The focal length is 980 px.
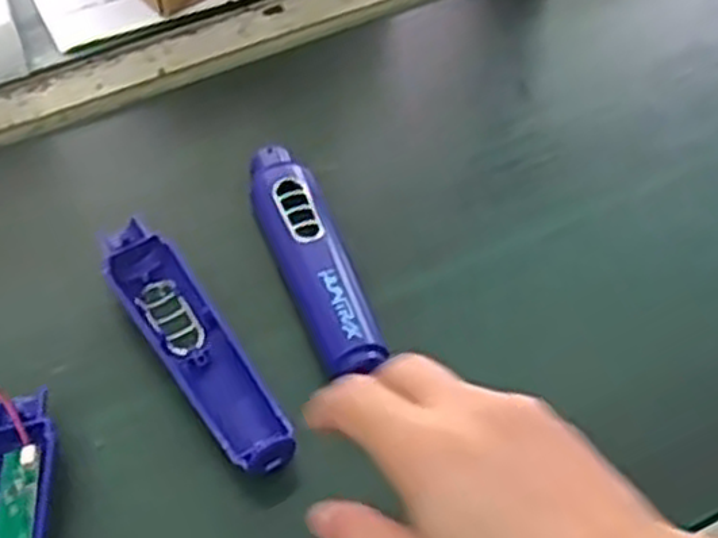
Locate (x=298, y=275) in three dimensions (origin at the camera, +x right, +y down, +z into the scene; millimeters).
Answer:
(-33, 3, 521)

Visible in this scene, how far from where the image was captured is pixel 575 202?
573mm

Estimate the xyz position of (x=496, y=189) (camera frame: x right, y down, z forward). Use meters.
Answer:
(0.082, -0.047, 0.585)

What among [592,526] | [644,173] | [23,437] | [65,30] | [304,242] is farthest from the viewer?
[65,30]

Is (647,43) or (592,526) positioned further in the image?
(647,43)

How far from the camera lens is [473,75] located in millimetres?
639

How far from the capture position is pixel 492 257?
568 millimetres

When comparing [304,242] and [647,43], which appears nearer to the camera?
[304,242]

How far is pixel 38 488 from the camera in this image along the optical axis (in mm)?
438

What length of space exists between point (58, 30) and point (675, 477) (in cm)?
49.0

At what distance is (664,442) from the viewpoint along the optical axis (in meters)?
0.547

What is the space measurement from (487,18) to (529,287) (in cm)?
22.9

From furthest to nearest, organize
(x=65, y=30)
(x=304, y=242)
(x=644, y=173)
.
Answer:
(x=65, y=30) > (x=644, y=173) > (x=304, y=242)

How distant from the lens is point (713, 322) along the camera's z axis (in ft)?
1.793

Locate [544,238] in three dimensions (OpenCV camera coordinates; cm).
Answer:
(10.6, -1.8, 56.7)

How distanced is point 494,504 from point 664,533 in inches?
2.10

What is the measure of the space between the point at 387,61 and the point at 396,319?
0.199 meters

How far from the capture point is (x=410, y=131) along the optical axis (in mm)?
623

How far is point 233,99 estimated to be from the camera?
627 mm

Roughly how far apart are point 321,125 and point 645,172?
0.661 ft

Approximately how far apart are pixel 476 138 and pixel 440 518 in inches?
13.31

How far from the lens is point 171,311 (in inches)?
20.46

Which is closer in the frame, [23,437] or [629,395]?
[23,437]
